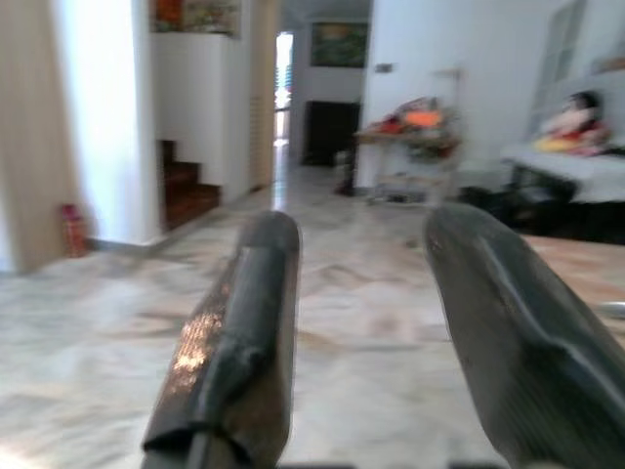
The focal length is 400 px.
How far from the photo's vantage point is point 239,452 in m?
0.068

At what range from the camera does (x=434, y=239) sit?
9.4 cm
